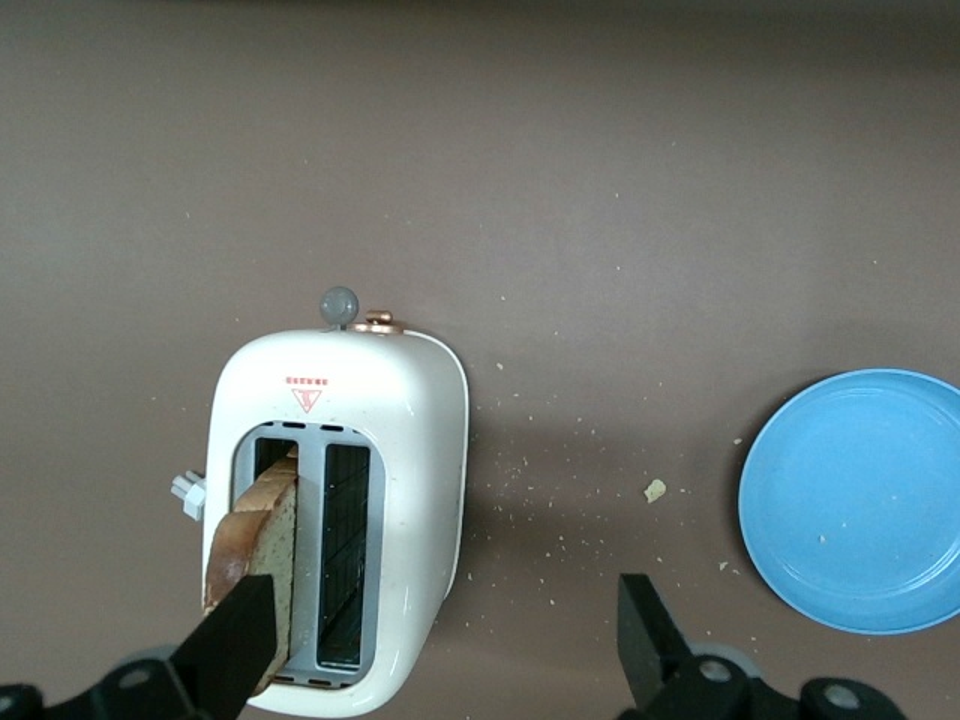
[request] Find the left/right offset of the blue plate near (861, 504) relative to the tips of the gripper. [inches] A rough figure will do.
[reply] 12 in right.
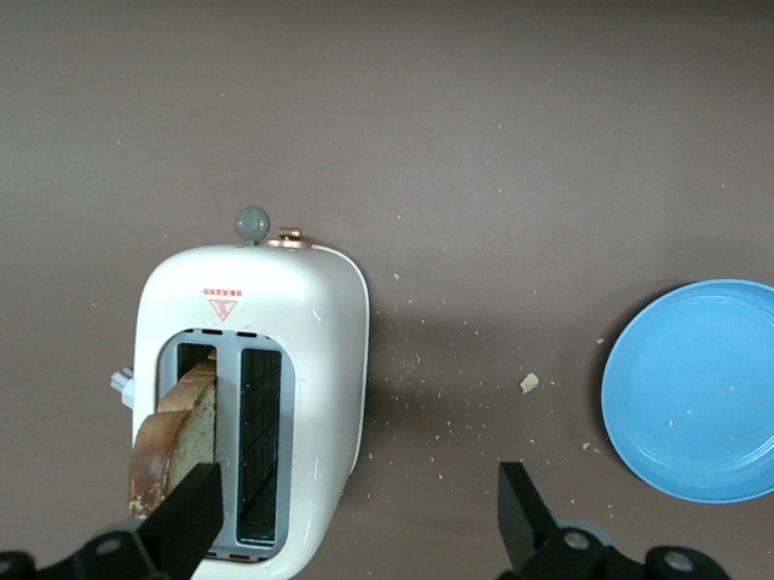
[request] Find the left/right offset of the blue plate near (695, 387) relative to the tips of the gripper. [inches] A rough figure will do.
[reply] 11 in right.
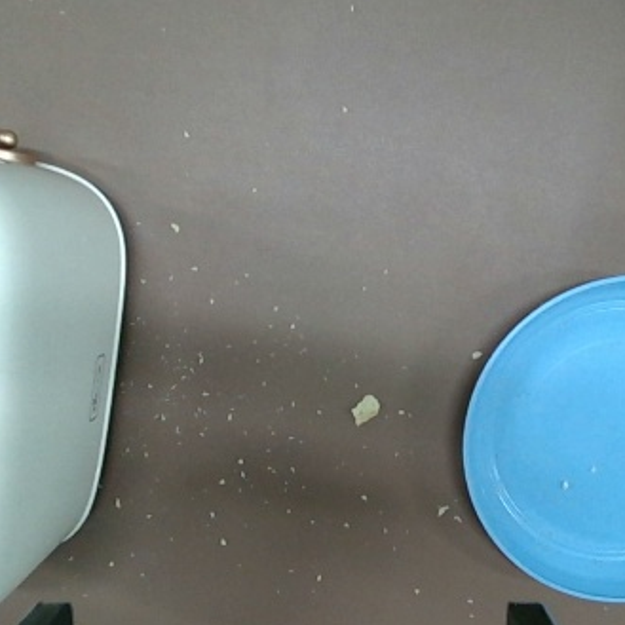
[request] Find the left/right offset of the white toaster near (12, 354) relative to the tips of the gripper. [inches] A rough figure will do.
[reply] 5 in left.
